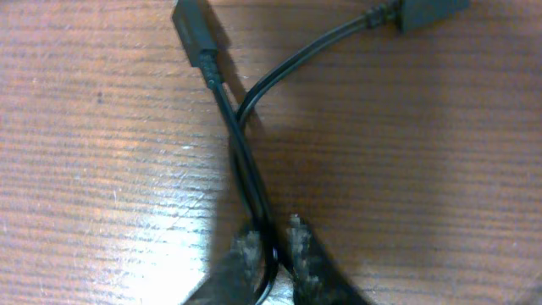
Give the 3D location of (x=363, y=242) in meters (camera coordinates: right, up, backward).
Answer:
(0.035, -0.033, -0.100)

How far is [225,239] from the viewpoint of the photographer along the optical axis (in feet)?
0.341

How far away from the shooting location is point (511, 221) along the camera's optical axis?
3.75 inches

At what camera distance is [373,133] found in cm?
9.9

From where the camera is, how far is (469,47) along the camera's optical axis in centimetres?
9.6

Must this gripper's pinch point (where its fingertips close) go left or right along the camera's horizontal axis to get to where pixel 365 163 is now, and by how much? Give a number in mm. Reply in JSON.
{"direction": "right", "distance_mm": 35}

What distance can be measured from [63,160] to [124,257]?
0.046 m

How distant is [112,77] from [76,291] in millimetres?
87

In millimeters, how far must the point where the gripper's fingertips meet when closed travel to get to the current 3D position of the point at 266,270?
10

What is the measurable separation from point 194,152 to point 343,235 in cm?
6.3

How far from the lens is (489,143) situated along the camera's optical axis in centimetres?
9.6

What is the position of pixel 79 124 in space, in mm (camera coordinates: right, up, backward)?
(-75, 10, -108)

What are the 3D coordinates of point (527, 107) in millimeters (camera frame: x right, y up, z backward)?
(90, 15, -94)

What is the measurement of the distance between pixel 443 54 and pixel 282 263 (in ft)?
0.311

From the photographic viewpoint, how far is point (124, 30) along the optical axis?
0.106 metres

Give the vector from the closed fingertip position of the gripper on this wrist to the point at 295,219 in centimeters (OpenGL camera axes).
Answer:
(1.0, 1.0, -0.7)

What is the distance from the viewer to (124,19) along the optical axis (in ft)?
0.348

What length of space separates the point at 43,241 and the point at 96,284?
0.093 feet

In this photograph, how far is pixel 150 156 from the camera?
0.348 ft

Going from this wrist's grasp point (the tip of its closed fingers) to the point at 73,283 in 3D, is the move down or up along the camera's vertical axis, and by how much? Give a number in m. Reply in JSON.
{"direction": "down", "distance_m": 0.018}

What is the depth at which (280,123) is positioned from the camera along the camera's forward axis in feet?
0.333

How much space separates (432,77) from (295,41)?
5.1cm
